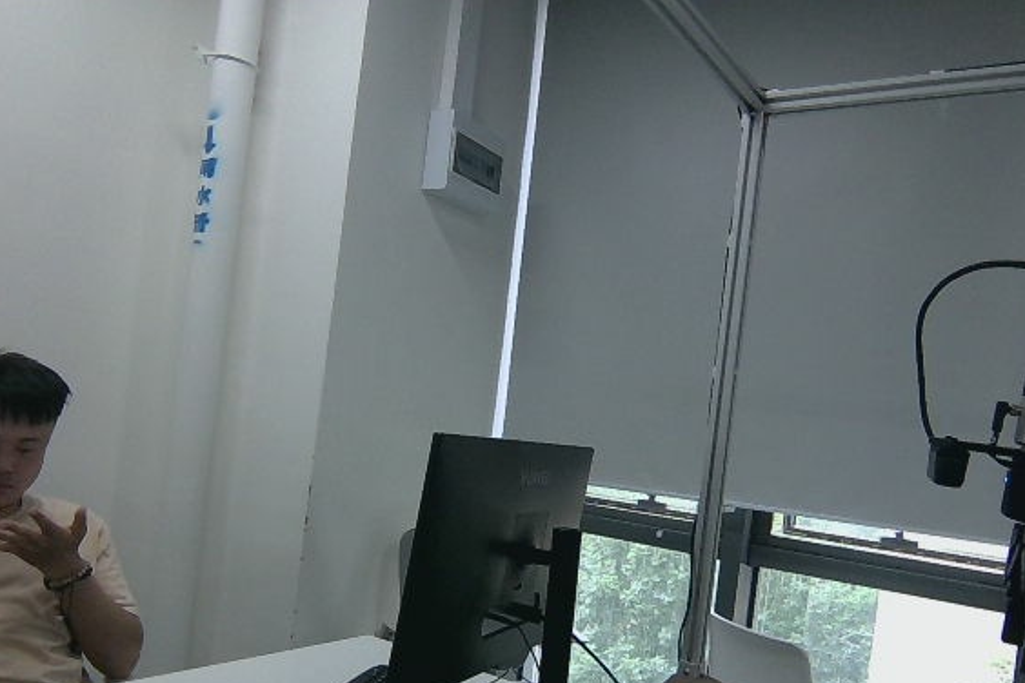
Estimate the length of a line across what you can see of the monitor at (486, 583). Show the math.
True span ≈ 31.2 cm
Opposite edges: (475, 674), (504, 439)
Apparent span = √((504 - 475)² + (674 - 439)²) = 237 px
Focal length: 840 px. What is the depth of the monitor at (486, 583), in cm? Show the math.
Depth = focal length · true span / apparent span = 840 · 31.2 / 237 = 110.6 cm
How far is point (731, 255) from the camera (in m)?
1.349
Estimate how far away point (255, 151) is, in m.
2.437
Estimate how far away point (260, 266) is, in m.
2.399
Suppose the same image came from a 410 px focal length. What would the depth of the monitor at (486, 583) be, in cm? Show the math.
Depth = focal length · true span / apparent span = 410 · 31.2 / 237 = 54.0 cm
